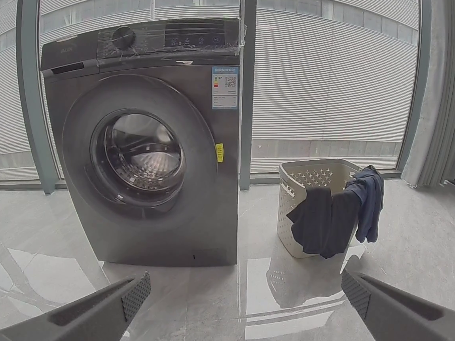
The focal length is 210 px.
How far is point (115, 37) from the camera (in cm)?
40.4
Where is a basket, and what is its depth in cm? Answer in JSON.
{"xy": [341, 169], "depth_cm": 94.2}
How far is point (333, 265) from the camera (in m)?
0.771
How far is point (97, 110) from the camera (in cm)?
46.3
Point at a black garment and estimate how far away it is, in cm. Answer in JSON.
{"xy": [322, 220], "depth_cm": 64.4}
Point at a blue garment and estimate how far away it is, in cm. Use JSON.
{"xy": [367, 182], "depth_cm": 70.1}
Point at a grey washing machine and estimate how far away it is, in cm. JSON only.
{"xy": [143, 99], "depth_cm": 46.2}
